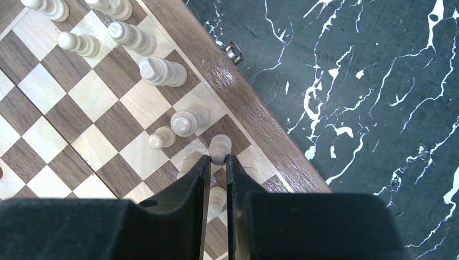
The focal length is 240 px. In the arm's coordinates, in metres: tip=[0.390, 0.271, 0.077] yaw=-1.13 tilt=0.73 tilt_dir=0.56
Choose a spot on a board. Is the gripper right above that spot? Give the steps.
Board: at (83, 112)
Spot straight below the gripper: (218, 158)
Error right in the picture ~ -0.113 m
Error up in the picture ~ 0.028 m
Picture right, in the arm's axes = (cos(yaw), sin(yaw)) = (cos(-1.13), sin(-1.13)) = (0.427, -0.904)
Picture up, in the arm's axes = (-sin(yaw), cos(yaw)) = (0.904, 0.427)
Move = error right * picture right + error up * picture up = -0.113 * (0.427, -0.904) + 0.028 * (0.904, 0.427) = (-0.023, 0.114) m
Goal = tip + move = (0.390, 0.271) + (-0.023, 0.114) = (0.367, 0.385) m
Length of the move = sqrt((-0.023)**2 + 0.114**2) = 0.116 m
Lined up (within 0.02 m)? 0.116 >= 0.02, so no
